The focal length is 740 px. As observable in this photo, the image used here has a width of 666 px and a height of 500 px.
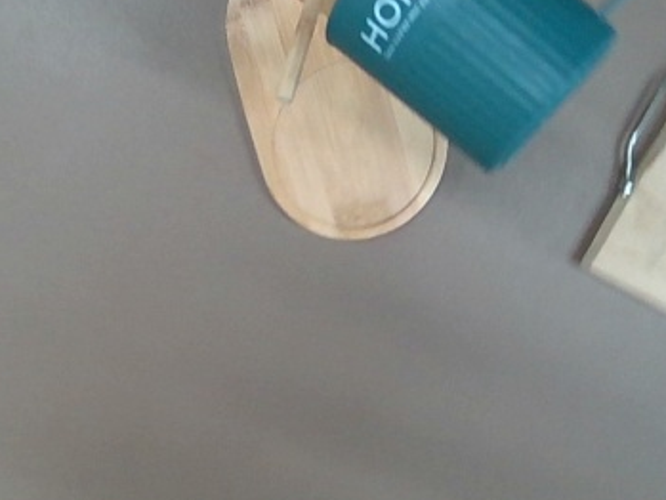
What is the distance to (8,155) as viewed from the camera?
0.510 meters

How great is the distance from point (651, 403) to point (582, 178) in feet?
0.665

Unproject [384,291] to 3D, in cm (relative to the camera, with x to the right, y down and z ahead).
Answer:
(3.8, 3.2, 57.7)

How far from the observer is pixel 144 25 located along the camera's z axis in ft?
1.683

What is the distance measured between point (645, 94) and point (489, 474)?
0.323 metres

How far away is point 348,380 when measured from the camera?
58.4 cm

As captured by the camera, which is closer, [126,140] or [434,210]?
[126,140]

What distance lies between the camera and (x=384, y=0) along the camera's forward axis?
307 millimetres

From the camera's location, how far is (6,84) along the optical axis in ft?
1.648

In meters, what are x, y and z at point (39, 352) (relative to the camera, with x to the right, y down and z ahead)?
(-0.222, 0.077, 0.537)

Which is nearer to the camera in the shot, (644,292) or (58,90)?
(58,90)

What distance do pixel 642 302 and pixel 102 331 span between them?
1.403ft

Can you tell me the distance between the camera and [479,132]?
1.040 feet

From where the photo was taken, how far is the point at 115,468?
1.850ft

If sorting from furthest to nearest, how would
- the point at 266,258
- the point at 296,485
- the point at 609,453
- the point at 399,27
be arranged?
the point at 609,453 → the point at 296,485 → the point at 266,258 → the point at 399,27

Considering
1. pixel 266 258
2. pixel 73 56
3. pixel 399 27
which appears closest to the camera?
pixel 399 27

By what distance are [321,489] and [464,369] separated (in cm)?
15.2

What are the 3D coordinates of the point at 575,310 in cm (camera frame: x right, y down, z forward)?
(19.1, 4.9, 60.7)

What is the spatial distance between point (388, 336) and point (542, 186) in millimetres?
164

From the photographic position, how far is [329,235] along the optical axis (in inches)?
21.82

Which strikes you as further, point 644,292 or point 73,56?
point 644,292

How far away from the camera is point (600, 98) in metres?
0.579

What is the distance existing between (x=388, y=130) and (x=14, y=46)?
0.269 meters
